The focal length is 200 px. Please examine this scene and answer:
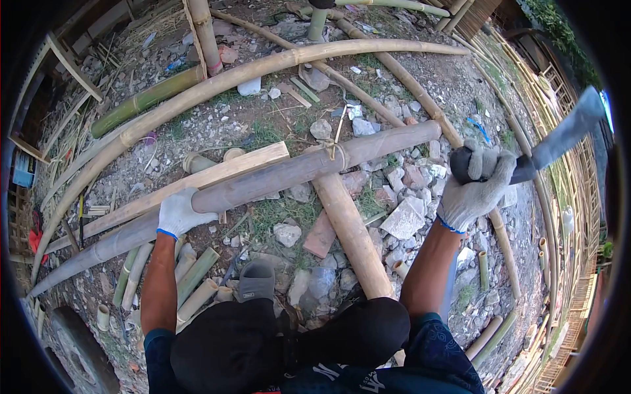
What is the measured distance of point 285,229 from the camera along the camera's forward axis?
0.59 m

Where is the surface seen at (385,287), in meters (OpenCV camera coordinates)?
(0.216, 0.278, 0.526)

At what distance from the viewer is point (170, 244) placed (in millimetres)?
354

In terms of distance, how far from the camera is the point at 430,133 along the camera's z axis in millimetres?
593

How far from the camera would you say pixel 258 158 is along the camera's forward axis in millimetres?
522

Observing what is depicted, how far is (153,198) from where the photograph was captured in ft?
1.52

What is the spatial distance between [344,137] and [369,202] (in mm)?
252

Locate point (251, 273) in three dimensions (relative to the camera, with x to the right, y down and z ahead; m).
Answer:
(-0.176, 0.230, 0.535)

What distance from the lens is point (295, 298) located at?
568 millimetres

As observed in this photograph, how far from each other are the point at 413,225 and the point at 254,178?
0.54 m

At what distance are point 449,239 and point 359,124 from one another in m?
0.56

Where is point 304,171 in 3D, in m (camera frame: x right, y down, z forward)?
(-0.021, -0.057, 0.502)

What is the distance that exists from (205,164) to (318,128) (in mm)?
384

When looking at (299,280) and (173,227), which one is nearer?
(173,227)

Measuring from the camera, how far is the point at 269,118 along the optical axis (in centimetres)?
67.0

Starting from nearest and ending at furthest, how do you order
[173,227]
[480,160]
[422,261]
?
1. [480,160]
2. [422,261]
3. [173,227]

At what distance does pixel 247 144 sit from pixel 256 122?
87 millimetres

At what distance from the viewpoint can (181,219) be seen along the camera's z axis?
1.307 feet

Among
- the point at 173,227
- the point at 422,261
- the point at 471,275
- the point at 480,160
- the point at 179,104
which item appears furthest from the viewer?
the point at 471,275

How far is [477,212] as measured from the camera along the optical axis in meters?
0.21

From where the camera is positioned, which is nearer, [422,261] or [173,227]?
[422,261]

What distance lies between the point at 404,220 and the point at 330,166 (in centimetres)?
33.4

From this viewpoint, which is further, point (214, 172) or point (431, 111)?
point (431, 111)
